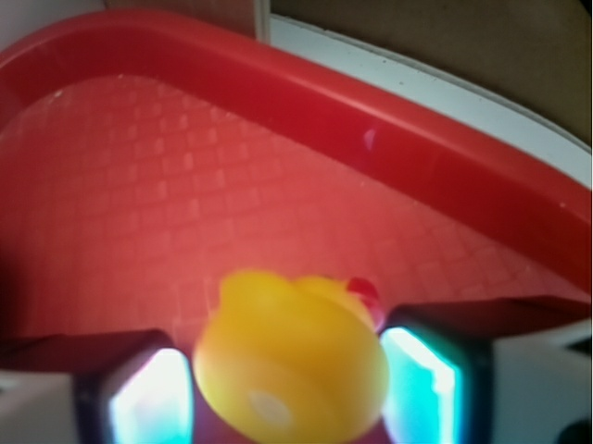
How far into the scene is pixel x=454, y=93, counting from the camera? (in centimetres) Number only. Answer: 11.2
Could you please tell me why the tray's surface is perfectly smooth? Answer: It isn't smooth; the surface has a woven-looking texture.
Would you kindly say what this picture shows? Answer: It shows a close-up of a gripper holding a rounded yellow item over a red tray.
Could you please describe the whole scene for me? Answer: A gripper with glowing, bluish-white fingertips is holding a rounded yellow object with a small red part. Below it is a red tray with a raised rim and a woven-looking texture. Beyond the rim there is a white edge and a brownish surface.
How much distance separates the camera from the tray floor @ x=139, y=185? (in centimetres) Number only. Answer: 8.9
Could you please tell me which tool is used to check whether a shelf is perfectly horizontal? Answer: A spirit level
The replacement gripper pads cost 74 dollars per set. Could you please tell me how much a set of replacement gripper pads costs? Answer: 74 dollars
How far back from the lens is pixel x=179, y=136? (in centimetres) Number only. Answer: 9.5
